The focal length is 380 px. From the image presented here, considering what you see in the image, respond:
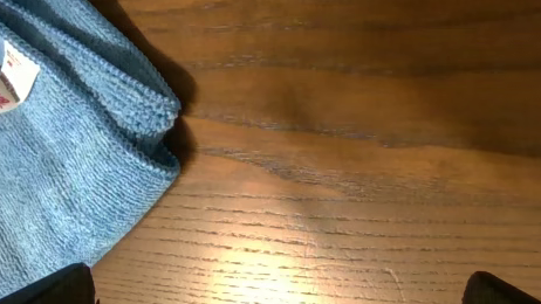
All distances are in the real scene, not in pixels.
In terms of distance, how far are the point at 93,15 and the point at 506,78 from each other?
0.530 feet

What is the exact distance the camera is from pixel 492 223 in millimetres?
133

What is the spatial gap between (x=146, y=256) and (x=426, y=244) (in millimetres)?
124

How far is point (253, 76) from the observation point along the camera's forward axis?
0.154 m

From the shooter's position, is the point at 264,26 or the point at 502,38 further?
the point at 264,26

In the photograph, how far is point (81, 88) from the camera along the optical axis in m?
0.160

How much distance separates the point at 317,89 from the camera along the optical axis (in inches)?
5.79

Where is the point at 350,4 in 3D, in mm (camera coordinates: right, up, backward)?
(30, 55, -140)

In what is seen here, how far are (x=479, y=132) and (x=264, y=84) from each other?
81mm

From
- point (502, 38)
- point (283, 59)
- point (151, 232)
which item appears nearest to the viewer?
point (502, 38)

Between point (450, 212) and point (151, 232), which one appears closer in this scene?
point (450, 212)

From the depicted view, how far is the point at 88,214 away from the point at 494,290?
0.149 metres

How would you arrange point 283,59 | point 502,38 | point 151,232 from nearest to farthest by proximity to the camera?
1. point 502,38
2. point 283,59
3. point 151,232

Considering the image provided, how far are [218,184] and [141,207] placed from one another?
0.034 metres

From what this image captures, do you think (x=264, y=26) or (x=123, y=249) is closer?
(x=264, y=26)

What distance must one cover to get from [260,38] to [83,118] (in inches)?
3.15

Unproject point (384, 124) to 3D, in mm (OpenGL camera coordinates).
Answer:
(43, 10, -141)

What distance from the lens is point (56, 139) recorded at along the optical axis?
0.166 m

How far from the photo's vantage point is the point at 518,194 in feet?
0.425

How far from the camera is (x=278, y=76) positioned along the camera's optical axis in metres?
0.151

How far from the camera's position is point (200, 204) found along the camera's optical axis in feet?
0.551

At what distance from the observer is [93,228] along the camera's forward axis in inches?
6.37

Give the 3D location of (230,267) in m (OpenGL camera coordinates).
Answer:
(-0.018, -0.051, -0.167)
